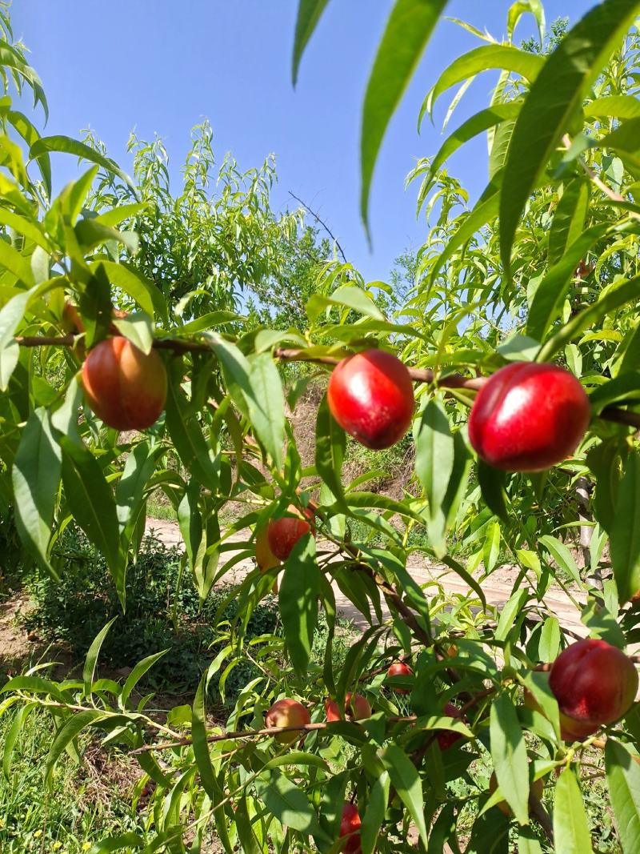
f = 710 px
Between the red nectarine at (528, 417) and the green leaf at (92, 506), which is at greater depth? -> the green leaf
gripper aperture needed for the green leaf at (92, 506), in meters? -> 0.026 meters
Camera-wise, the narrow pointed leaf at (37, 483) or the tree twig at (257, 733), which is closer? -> the narrow pointed leaf
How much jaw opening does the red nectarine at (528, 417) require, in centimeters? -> 6.5 centimeters
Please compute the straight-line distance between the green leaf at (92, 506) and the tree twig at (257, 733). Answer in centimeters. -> 34.0 centimeters
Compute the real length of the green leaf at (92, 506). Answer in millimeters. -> 109 millimeters
